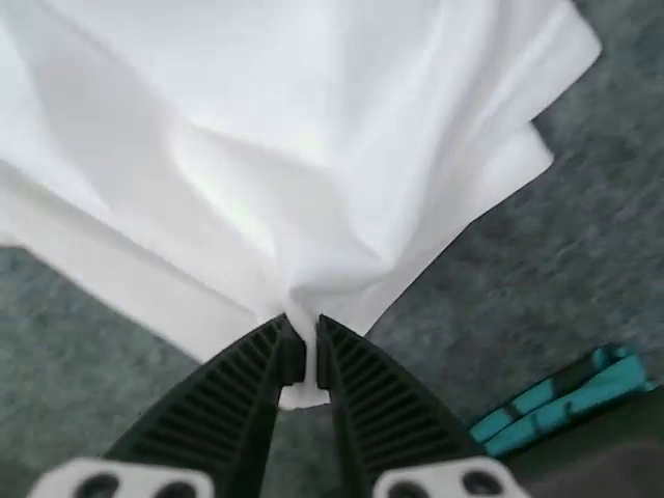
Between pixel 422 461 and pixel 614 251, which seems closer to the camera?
pixel 422 461

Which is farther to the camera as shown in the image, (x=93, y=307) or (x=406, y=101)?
(x=93, y=307)

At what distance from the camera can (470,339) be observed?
185 mm

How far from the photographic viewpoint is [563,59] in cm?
14.1

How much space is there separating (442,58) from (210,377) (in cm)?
10.6

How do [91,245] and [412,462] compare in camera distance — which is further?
[91,245]

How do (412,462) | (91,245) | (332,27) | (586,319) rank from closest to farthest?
(412,462), (332,27), (91,245), (586,319)

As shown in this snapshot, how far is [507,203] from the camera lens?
0.535 ft

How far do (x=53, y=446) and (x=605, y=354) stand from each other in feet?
0.768

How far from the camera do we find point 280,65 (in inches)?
5.47

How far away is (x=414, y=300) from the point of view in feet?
0.582

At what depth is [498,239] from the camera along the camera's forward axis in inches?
6.62

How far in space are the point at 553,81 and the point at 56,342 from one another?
0.198 m

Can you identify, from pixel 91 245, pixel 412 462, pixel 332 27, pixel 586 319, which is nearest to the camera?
pixel 412 462

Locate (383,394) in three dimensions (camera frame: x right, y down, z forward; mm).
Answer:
(8, 30, 97)

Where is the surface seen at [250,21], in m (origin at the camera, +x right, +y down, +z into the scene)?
(-0.026, -0.065, 0.134)

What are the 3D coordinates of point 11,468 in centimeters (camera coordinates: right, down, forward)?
(-14.7, 9.7, 20.5)

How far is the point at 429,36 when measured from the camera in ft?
0.439

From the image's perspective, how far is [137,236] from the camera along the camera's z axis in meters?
0.160

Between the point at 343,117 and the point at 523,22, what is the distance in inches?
2.23

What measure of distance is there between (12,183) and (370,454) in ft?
0.474

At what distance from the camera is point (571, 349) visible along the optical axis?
7.45 inches

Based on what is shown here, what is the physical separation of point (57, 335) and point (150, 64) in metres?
0.109
